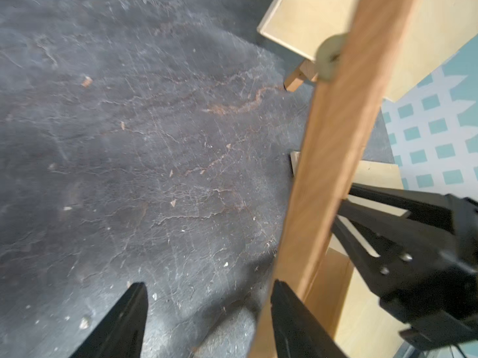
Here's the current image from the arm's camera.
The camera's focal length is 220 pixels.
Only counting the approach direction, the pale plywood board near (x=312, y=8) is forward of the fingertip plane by 20 cm.
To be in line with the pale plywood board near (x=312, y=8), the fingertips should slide 11 cm to the right.
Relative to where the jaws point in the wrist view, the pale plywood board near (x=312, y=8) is 13 cm up.
